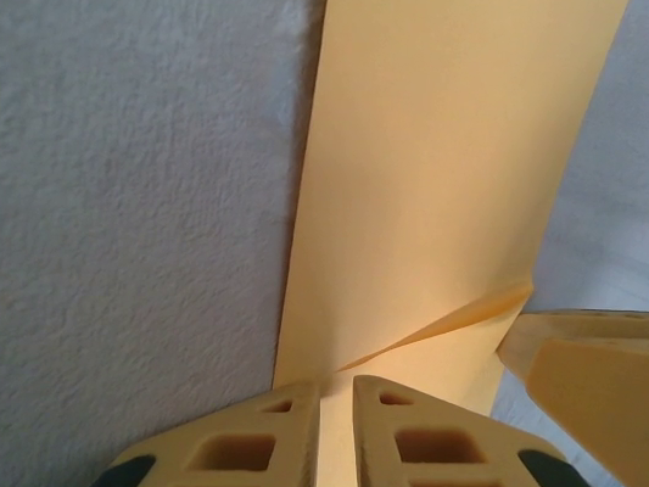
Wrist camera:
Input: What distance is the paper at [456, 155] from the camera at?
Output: 9.6 centimetres
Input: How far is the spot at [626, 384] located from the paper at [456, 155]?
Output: 6.2 centimetres
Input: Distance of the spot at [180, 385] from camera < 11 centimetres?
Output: Yes
